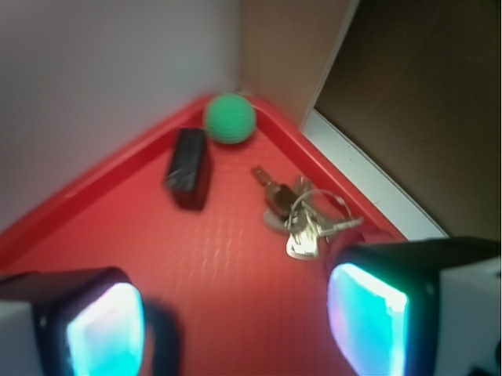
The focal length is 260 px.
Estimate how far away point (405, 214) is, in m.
0.209
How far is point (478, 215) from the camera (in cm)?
17.3
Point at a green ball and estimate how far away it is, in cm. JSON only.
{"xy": [229, 113], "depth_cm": 18.8}
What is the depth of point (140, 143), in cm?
20.4
